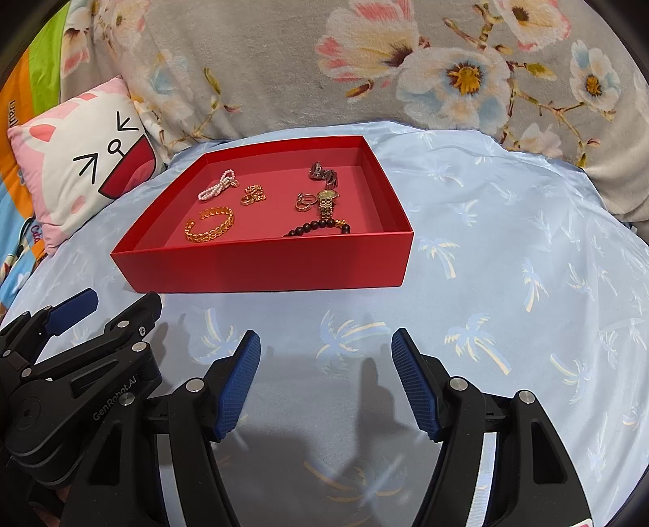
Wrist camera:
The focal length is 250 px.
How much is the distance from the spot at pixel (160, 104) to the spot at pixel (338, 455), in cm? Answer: Between the spot at pixel (160, 104) and the spot at pixel (338, 455), the distance is 69.1 centimeters.
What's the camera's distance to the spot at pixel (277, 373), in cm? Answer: The estimated depth of the spot at pixel (277, 373) from the camera is 13.9 centimeters.
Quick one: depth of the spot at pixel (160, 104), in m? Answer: Along the camera's viewing axis, the spot at pixel (160, 104) is 0.393 meters out.
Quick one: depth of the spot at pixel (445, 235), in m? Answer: The range from the camera to the spot at pixel (445, 235) is 0.225 meters.
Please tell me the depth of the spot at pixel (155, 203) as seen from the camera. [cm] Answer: The spot at pixel (155, 203) is at a depth of 22.0 centimeters.
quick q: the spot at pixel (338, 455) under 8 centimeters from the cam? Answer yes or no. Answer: no
